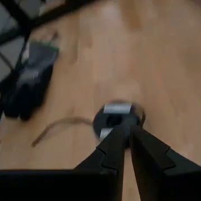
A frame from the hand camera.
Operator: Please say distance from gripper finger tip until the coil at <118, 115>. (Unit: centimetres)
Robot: roughly 15.2 cm
